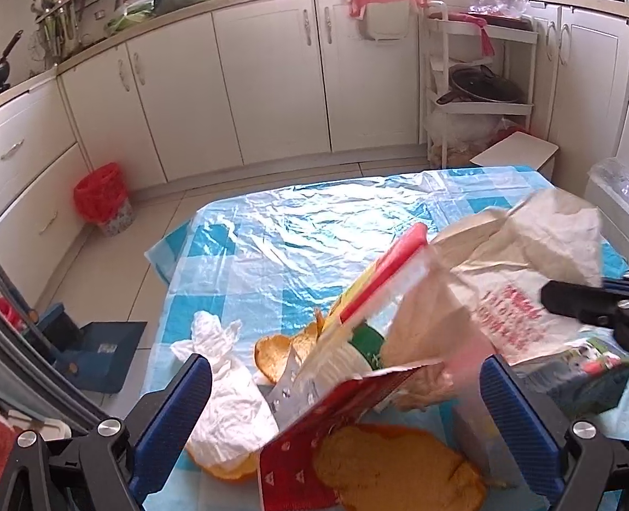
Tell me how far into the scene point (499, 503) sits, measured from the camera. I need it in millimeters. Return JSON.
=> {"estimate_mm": 139}
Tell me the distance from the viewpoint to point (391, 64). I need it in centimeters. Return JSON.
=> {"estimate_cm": 106.8}
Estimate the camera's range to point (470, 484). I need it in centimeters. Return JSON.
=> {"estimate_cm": 12.6}
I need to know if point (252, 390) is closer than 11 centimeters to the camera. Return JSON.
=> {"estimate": false}
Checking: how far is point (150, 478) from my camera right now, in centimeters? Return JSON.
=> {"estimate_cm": 6.4}
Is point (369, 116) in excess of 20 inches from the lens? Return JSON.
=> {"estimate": true}
